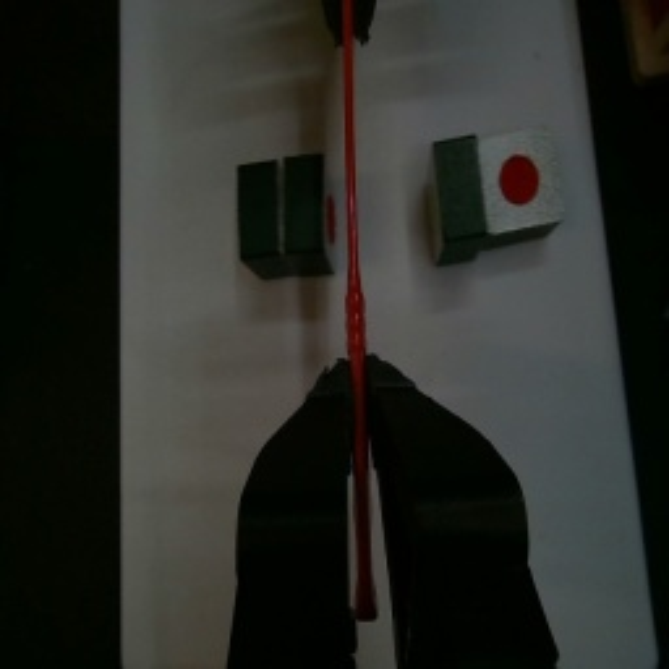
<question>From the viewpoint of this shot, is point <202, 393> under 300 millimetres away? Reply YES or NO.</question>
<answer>YES</answer>
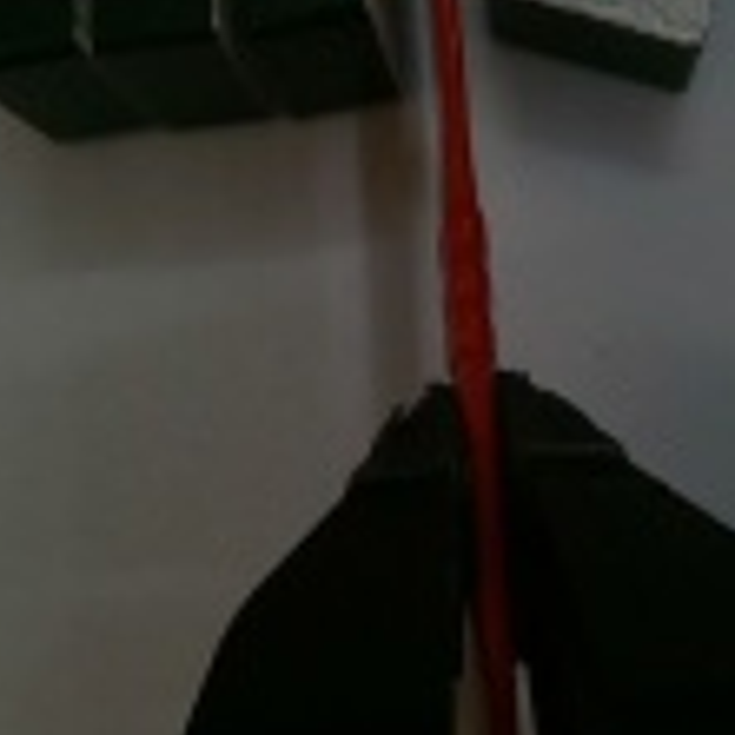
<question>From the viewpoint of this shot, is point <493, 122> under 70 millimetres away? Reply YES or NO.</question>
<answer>NO</answer>
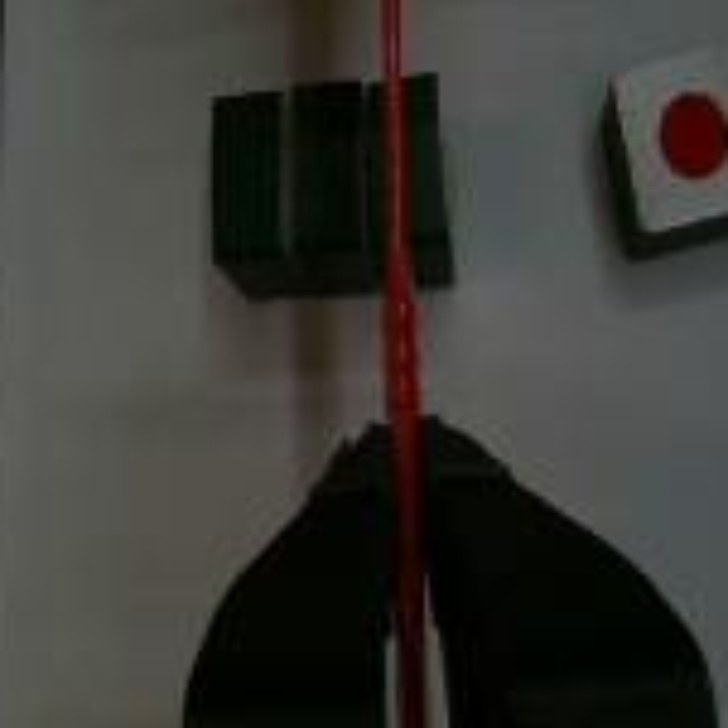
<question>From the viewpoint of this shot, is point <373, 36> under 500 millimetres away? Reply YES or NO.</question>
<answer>YES</answer>
